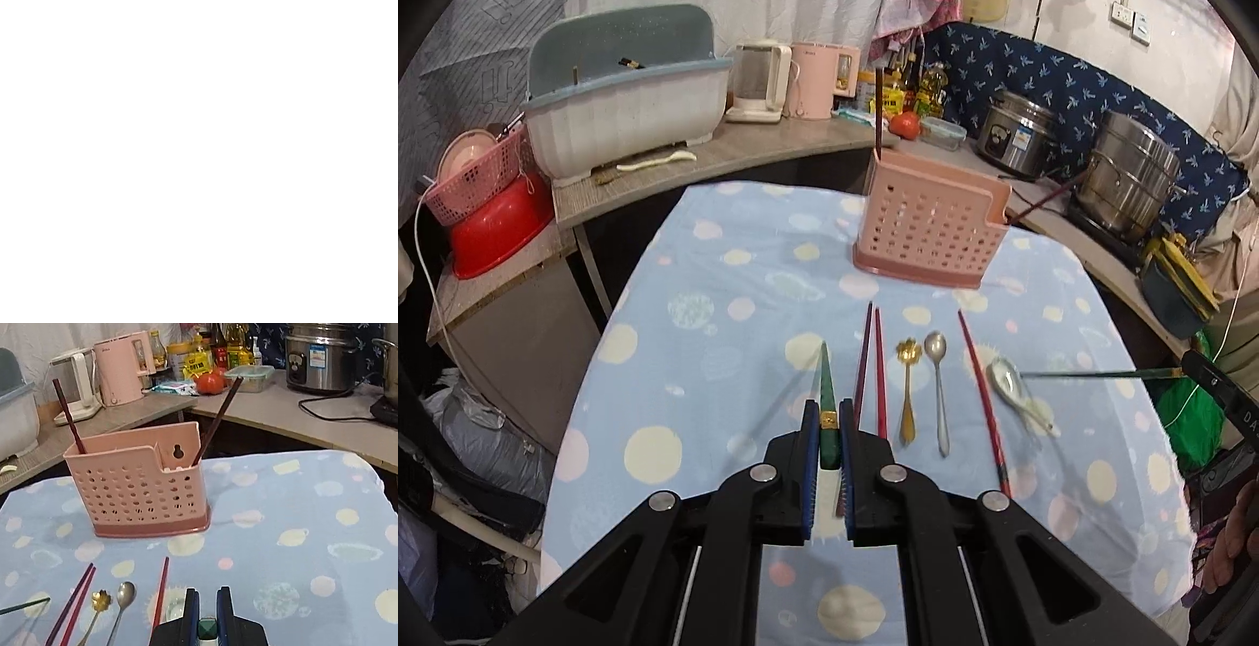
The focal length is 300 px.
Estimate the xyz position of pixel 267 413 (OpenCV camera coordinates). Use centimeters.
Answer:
(18.4, -19.6, 79.0)

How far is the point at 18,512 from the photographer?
21.80 inches

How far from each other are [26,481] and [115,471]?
0.398 m

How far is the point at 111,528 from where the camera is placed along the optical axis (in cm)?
45.3

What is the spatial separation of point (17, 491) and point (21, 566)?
25.3 cm

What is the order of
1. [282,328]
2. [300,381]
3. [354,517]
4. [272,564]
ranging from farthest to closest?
[282,328], [300,381], [354,517], [272,564]

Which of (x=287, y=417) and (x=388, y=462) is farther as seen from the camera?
(x=287, y=417)

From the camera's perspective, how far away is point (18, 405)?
0.647 meters

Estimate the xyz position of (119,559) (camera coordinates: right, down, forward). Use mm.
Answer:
(-116, 105, 414)

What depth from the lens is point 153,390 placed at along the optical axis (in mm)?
1067

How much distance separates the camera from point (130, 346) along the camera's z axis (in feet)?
2.943

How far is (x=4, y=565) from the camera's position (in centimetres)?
42.8

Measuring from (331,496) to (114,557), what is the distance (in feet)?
1.124

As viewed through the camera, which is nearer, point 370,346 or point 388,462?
point 388,462

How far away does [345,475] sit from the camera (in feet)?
1.560

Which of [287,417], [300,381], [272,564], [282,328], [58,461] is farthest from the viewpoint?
[282,328]

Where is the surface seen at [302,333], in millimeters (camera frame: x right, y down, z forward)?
(319, -488, 832)

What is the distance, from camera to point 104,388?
0.945m

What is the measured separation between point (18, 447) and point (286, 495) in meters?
0.674

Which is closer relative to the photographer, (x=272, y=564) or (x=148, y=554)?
(x=272, y=564)

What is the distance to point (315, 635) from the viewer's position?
263mm

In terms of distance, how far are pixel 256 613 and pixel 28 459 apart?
66.5 cm

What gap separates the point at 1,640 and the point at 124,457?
304 mm
